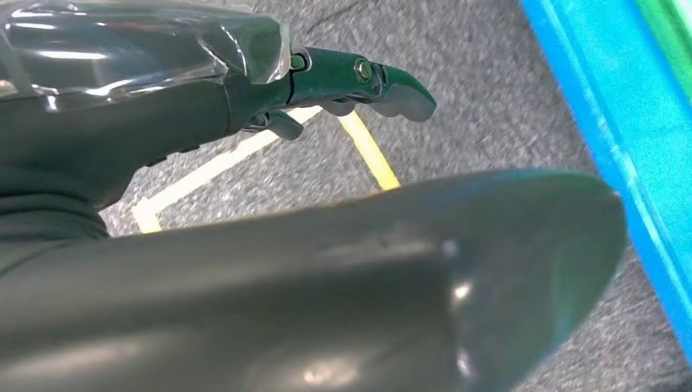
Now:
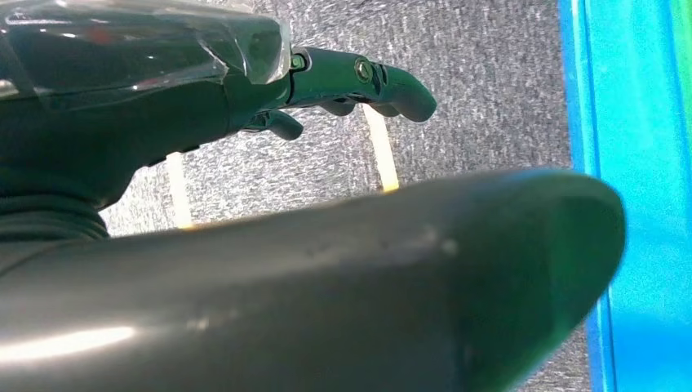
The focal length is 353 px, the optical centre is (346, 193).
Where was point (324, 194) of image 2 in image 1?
hidden
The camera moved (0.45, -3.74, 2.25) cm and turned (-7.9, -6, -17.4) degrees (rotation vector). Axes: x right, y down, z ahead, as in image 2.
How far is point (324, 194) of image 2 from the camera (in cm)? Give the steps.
Same point in image 1: hidden, so can't triangulate
Depth by eye ≈ 64.8 cm
